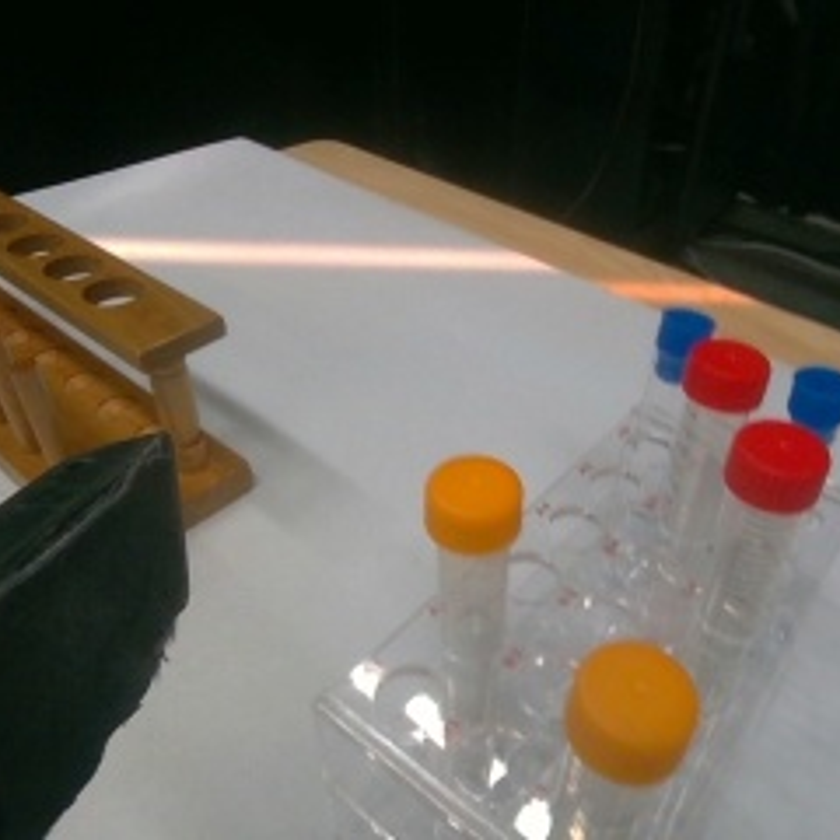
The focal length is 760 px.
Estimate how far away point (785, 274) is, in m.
1.897
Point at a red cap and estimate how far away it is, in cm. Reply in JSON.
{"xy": [778, 463], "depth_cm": 16.1}
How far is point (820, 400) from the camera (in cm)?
20.1
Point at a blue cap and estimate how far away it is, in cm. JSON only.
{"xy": [824, 390], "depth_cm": 20.1}
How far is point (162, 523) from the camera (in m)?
0.080
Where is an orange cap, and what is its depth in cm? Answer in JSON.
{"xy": [631, 698], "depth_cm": 12.3}
